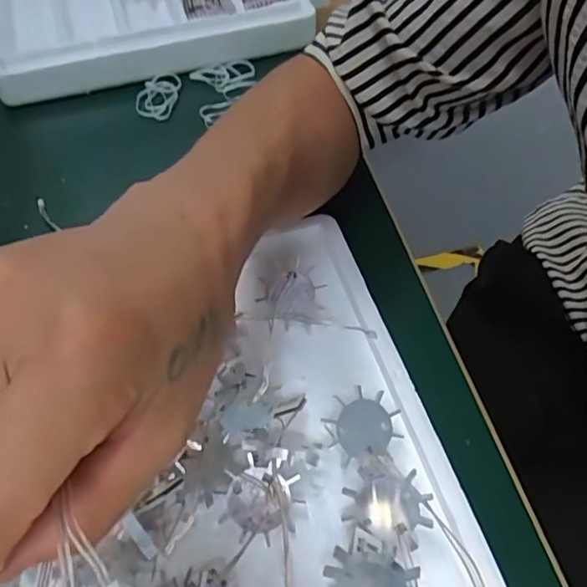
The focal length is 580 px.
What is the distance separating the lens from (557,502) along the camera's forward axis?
0.45m

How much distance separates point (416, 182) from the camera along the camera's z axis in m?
0.72

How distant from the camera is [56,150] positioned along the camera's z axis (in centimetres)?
44.9

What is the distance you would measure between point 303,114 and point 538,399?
309mm

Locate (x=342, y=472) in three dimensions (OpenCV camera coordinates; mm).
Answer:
(24, 86, 282)

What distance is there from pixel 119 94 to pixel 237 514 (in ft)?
1.21

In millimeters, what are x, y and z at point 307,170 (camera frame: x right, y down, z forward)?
(7, -65, 307)

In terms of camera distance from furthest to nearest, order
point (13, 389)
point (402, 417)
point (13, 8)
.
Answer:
point (13, 8) → point (402, 417) → point (13, 389)

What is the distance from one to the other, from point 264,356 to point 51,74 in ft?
0.99

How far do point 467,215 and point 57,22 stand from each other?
55.1 centimetres

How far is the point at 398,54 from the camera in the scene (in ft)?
1.04

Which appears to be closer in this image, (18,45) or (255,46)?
(255,46)

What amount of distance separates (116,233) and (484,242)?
73.8 centimetres

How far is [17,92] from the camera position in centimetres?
46.1

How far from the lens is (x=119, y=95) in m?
0.48

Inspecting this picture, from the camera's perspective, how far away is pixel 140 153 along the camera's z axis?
461 mm

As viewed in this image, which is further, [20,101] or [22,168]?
[20,101]

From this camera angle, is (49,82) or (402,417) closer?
(402,417)

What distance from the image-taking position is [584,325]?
17.60 inches

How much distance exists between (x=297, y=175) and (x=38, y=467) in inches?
7.88

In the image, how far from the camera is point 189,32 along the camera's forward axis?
0.48 metres

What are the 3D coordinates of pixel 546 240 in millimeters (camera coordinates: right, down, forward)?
(219, -46, 504)

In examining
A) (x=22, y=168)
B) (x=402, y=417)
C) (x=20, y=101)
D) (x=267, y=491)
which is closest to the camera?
(x=267, y=491)
